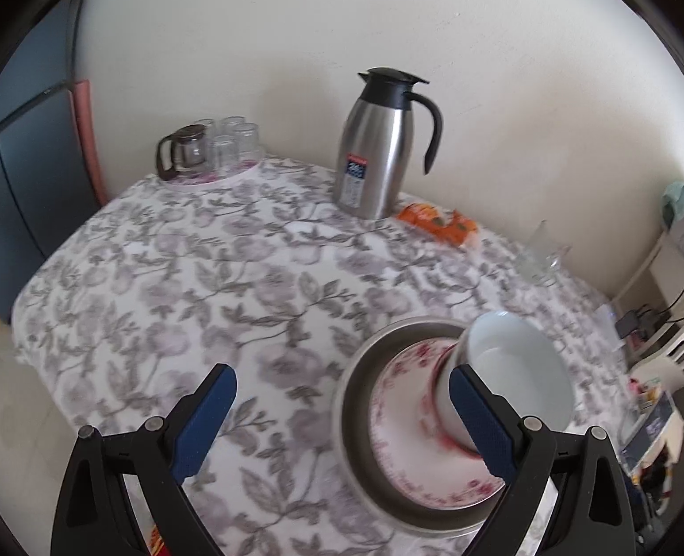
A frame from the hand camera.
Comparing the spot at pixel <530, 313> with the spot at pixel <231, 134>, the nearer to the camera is the spot at pixel <530, 313>.
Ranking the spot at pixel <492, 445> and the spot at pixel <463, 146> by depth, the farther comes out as the spot at pixel <463, 146>.
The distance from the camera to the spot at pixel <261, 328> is 314 mm.
